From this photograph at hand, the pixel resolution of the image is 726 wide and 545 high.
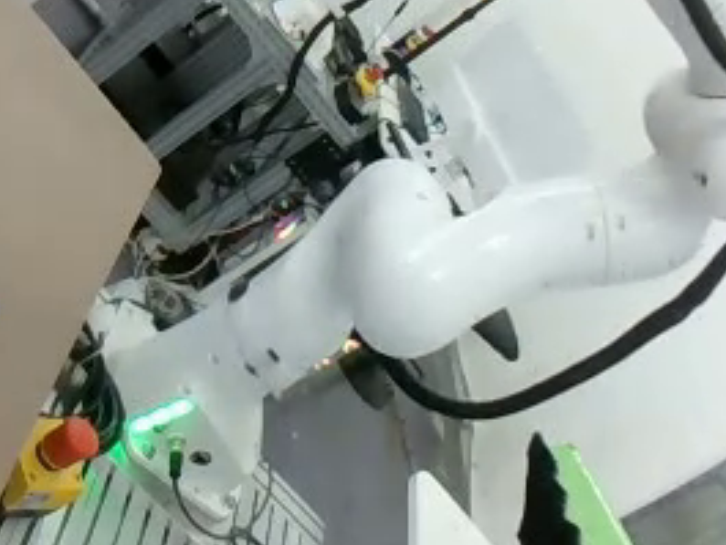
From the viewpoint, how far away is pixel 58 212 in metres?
0.873

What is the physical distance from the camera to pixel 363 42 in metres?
2.914

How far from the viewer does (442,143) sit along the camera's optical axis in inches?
112.23

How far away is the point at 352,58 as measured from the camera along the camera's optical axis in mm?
2795

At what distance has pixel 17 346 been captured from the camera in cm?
72.3

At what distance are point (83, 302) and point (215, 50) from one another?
214.9 cm

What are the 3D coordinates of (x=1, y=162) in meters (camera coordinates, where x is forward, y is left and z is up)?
(0.829, 0.316, 0.097)

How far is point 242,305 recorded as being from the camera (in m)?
0.990

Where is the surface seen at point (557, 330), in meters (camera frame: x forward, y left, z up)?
(4.241, -0.845, -0.246)

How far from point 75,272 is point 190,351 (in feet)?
0.623

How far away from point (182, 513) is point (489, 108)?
1.901m

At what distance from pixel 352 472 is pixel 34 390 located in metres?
2.636

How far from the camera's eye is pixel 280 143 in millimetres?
2711

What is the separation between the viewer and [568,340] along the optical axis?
4126 millimetres

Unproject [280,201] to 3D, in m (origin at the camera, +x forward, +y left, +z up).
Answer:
(2.904, 0.238, 0.209)

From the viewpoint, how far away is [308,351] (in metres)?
0.970

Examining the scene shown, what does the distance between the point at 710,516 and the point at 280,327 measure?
52.0 cm

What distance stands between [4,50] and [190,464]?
472 mm
